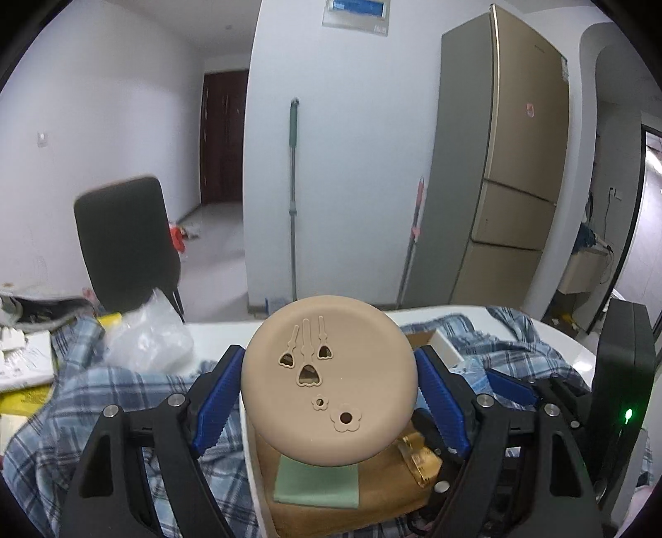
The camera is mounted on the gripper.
> Depth check: which is nearer the camera, the white cardboard box at (250, 464) or the fridge at (501, 186)?
white cardboard box
> Which one is less deep in the scene, the gold-and-blue packet at (418, 458) or the round tan soft disc at (329, 381)?
round tan soft disc
> Guess how far the spot at pixel (269, 252) is from the lens. I need it in inches. Just the number.
52.5
> The spot at pixel (376, 245) is how far from the camera, in inches? Just the number.
55.0
